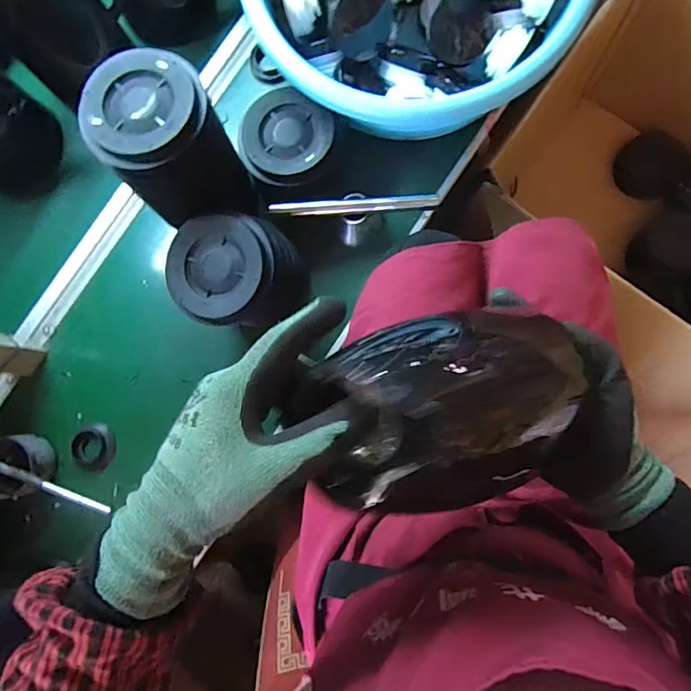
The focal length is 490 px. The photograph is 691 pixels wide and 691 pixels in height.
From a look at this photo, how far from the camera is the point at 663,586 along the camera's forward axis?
1.043 ft

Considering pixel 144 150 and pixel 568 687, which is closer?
pixel 568 687

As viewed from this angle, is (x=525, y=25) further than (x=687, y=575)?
Yes

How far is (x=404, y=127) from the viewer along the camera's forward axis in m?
0.579

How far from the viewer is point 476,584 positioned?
31.7cm

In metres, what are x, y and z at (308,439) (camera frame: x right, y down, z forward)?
(-0.019, 0.049, 0.254)

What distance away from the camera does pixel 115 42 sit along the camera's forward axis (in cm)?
57.4

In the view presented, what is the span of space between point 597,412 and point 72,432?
0.589 meters

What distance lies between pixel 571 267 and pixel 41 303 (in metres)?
0.629

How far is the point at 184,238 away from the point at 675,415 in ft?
2.289

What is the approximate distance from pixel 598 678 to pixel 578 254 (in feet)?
1.310

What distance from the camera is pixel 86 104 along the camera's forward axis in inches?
17.32

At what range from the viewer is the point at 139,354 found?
24.92 inches

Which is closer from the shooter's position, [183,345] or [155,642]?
[155,642]

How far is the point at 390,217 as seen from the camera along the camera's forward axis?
62.6 cm

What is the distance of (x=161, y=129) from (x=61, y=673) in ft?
1.353

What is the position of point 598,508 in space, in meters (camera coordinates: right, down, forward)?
(0.181, 0.117, 0.348)

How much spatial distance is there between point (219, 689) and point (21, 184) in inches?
43.80

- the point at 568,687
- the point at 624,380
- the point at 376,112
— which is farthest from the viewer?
the point at 376,112

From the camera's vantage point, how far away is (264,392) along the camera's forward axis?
0.922 ft

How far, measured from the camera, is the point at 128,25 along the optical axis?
0.576 m

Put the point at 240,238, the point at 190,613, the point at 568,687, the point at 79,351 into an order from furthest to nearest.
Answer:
the point at 79,351 → the point at 240,238 → the point at 190,613 → the point at 568,687

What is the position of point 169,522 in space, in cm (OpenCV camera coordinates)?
(-9.1, 9.2, 25.3)
